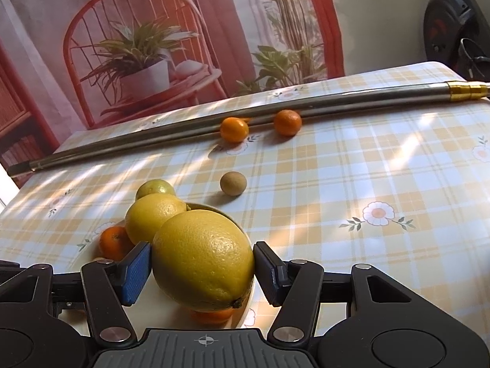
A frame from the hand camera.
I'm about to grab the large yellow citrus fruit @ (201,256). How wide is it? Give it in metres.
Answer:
0.041 m
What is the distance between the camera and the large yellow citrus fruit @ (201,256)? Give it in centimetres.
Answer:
10.7 cm
